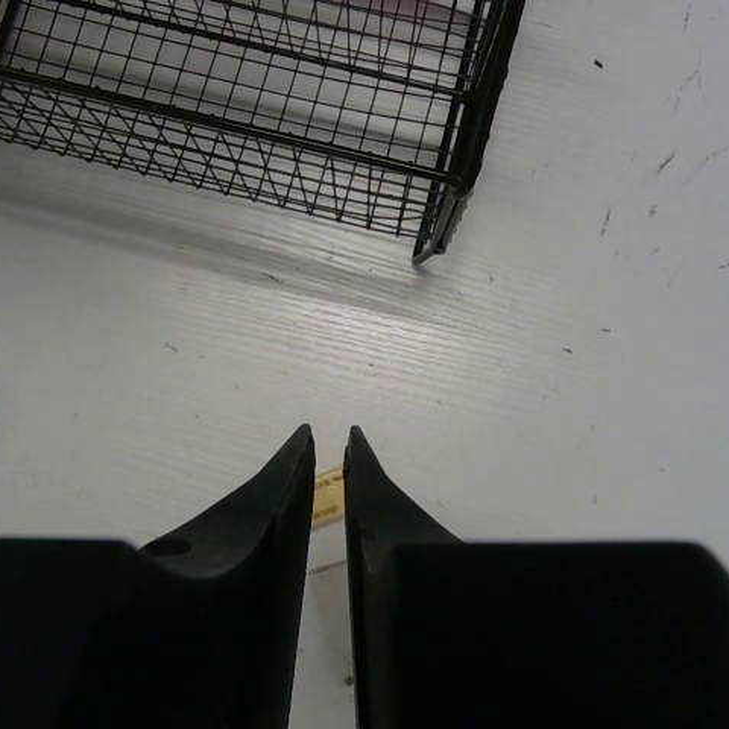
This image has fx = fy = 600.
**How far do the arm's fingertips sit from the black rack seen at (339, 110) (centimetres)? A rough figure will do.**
22

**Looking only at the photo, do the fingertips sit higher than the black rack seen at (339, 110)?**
no

